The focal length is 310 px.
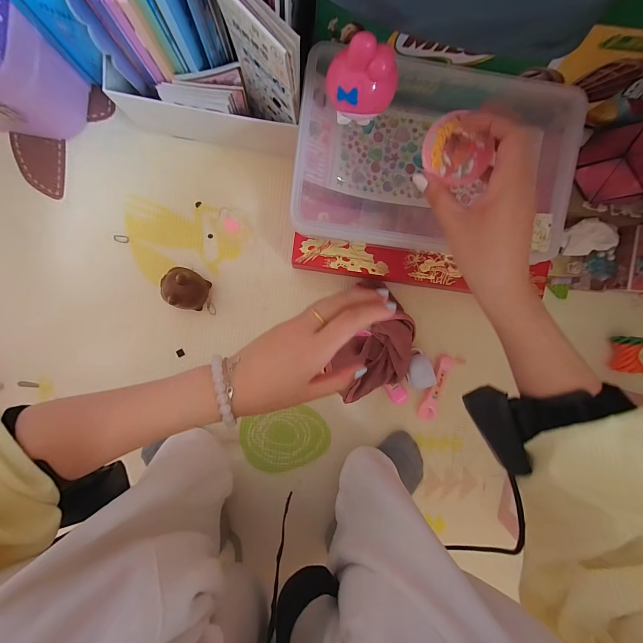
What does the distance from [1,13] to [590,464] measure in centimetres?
61.1

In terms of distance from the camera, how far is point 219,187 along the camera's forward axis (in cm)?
42.5

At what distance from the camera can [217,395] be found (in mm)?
230

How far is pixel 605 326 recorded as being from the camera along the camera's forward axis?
0.499 metres

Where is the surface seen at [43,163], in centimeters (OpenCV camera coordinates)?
(-36.4, -20.7, 40.5)

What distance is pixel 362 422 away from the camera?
1.584ft

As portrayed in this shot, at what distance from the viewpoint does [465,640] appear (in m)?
0.161

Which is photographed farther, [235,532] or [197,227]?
[235,532]

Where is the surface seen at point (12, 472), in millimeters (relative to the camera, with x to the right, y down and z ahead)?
(-181, 89, 181)

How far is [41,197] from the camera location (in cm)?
40.7

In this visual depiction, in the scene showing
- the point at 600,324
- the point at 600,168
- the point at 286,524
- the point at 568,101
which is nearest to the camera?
the point at 568,101

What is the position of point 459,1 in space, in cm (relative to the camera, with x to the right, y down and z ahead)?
(9.4, -21.7, 21.0)

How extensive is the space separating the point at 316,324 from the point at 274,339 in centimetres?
3.5

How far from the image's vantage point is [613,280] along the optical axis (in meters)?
0.457

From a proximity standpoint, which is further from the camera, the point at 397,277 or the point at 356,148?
the point at 397,277

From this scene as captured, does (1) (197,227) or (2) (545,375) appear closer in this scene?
(2) (545,375)

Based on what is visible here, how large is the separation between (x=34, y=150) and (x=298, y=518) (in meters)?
0.620

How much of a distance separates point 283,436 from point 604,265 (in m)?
0.539

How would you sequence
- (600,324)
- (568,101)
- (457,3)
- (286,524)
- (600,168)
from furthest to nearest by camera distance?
(600,324), (286,524), (600,168), (568,101), (457,3)

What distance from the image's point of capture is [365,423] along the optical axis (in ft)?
1.583

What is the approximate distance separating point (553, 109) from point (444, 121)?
0.176m

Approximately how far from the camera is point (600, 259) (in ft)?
1.475

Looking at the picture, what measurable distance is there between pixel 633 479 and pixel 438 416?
0.283 m
